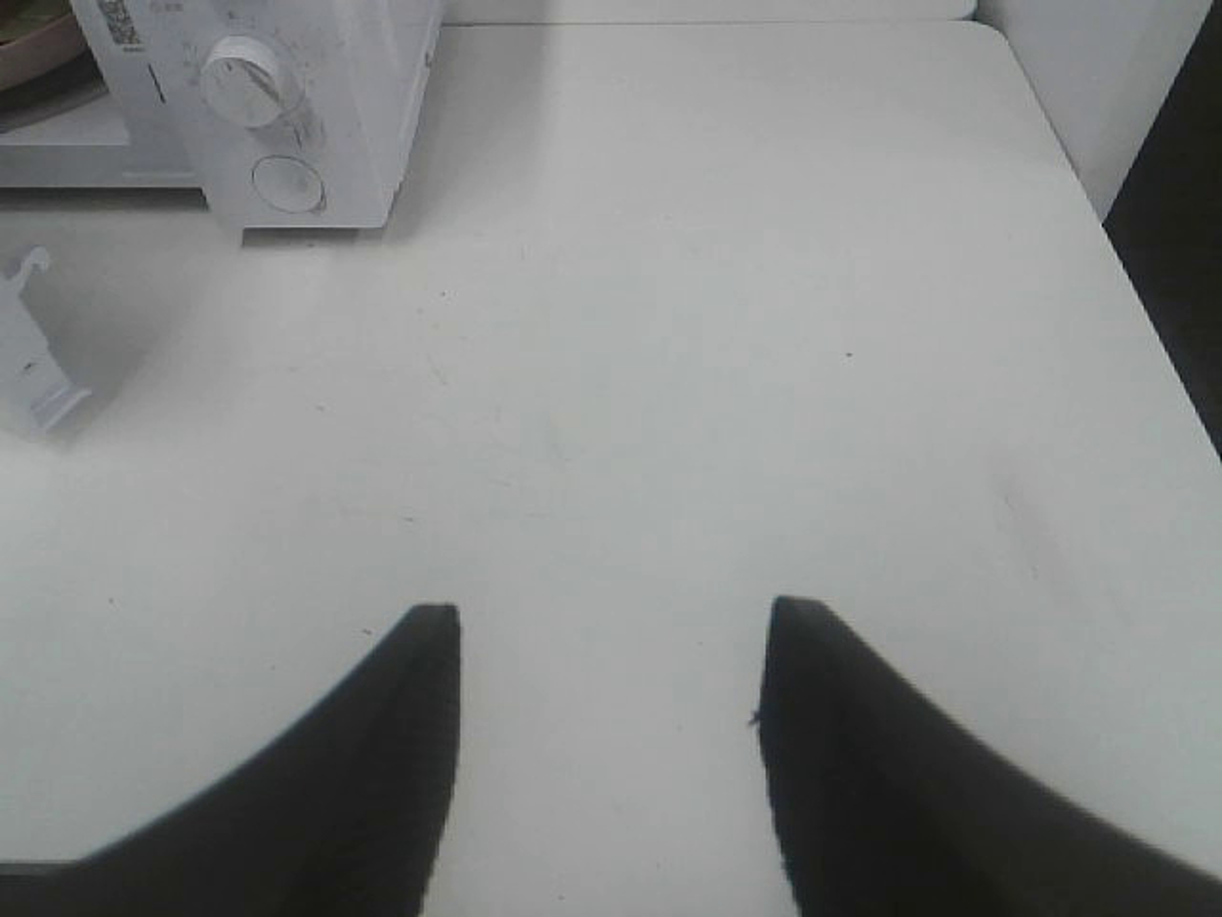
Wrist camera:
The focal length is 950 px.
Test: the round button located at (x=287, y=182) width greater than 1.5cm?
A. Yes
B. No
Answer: A.
